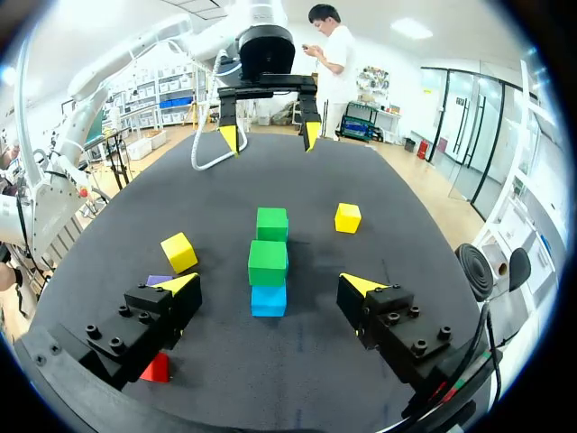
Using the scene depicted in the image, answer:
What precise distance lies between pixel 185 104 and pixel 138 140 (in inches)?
64.79

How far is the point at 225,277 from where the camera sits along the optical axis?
19.6cm

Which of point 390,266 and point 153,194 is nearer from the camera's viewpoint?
point 390,266

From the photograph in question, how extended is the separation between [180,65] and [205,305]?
485.1cm

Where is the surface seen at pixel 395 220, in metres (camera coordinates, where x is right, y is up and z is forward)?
(0.212, -0.019, 0.292)

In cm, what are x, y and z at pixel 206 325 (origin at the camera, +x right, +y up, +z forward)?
(-6.6, -11.0, 14.9)

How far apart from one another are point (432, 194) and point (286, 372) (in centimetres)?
292.0

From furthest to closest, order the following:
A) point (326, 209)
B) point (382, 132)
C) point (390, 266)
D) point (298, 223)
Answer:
point (382, 132)
point (326, 209)
point (298, 223)
point (390, 266)

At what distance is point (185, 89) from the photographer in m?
3.317

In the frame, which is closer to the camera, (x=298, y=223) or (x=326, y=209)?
(x=298, y=223)

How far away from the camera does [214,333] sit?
0.143 meters

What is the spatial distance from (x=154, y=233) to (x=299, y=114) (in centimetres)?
372.7

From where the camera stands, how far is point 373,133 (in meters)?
3.714

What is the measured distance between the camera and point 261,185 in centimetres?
35.4

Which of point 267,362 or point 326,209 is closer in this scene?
point 267,362

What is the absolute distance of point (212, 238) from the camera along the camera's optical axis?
9.44 inches

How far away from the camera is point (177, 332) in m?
0.066

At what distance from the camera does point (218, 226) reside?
25.9 cm

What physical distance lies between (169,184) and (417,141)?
523.7cm

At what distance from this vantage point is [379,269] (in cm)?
21.0

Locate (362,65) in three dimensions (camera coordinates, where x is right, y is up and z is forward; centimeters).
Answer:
(195.2, 325.5, 304.4)

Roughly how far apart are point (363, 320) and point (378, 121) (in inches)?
194.28

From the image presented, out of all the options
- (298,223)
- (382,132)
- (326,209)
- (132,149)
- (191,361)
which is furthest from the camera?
(382,132)
